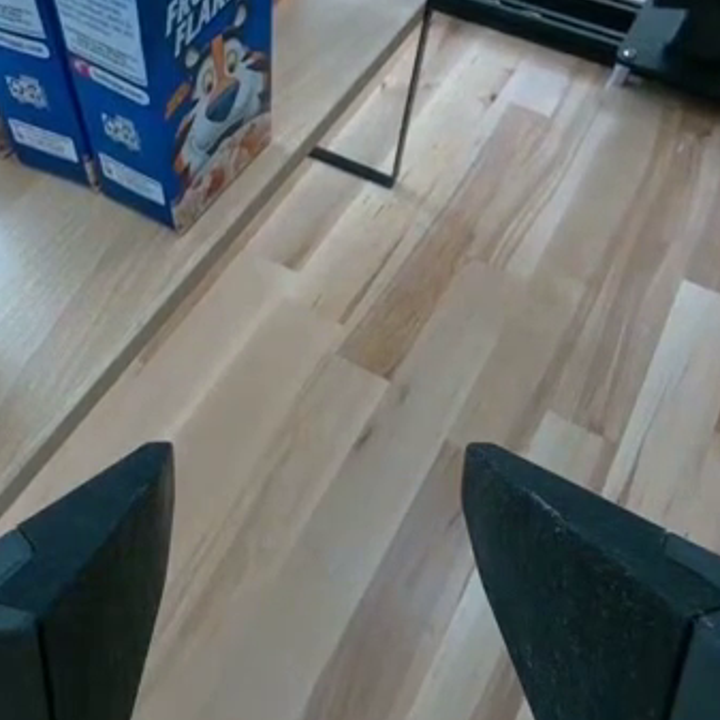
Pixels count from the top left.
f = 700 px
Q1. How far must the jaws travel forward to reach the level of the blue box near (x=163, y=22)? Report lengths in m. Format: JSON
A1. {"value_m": 0.146}

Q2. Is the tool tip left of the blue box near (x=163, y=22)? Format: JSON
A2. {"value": false}

